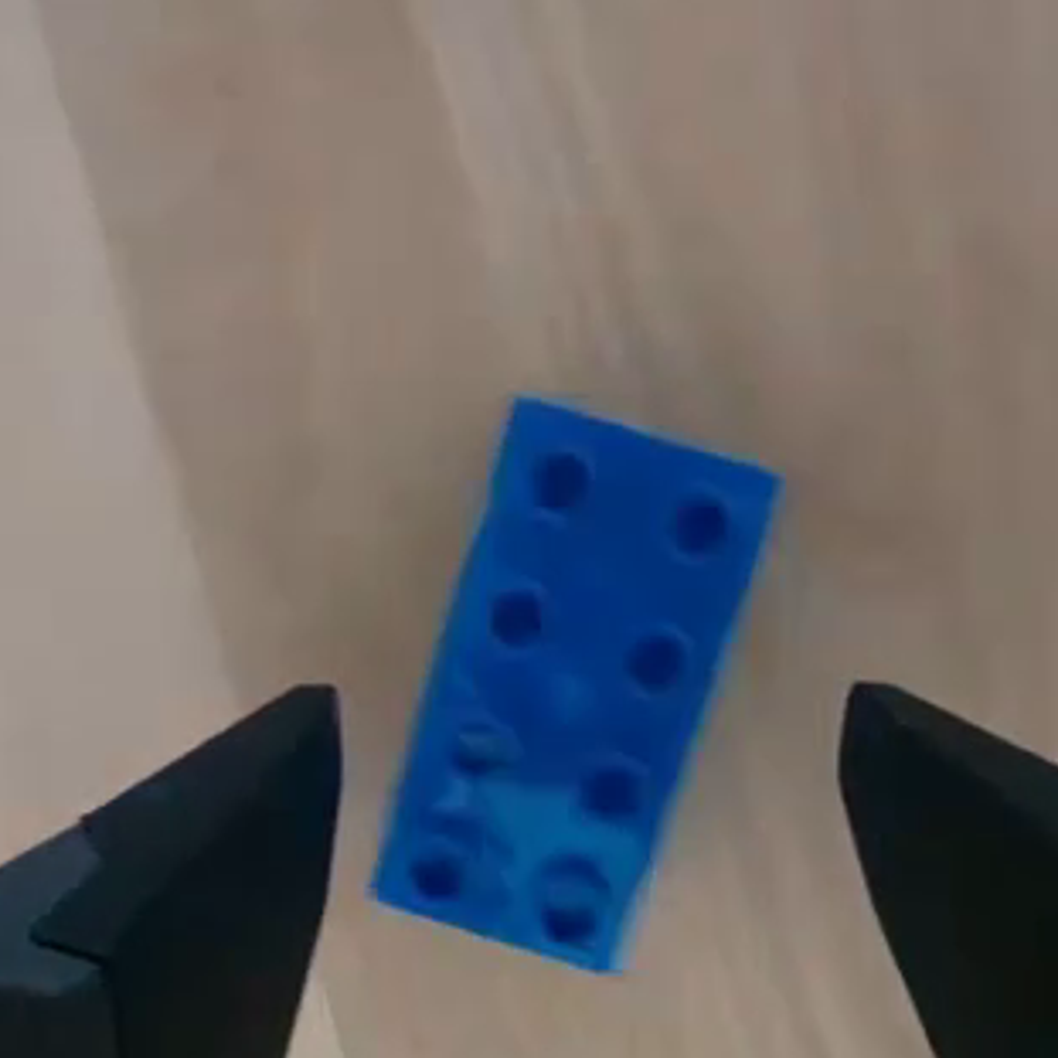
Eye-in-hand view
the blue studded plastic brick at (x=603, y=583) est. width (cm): 3.3
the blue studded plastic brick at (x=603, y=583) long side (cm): 6.5
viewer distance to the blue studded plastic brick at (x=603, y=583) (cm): 13.1
